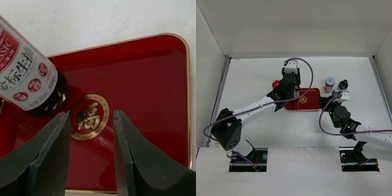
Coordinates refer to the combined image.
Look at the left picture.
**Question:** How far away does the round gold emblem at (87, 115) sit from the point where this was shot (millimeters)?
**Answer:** 350 millimetres.

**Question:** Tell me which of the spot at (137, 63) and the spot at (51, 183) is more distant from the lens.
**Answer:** The spot at (137, 63).

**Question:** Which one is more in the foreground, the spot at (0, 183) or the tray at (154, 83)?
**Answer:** The spot at (0, 183).

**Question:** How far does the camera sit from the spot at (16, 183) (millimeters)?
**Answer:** 68 millimetres.

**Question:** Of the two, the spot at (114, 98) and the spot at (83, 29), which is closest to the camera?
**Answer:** The spot at (114, 98).

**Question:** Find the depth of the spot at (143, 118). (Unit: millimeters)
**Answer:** 315 millimetres.

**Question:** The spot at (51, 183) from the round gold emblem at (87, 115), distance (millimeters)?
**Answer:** 252 millimetres.

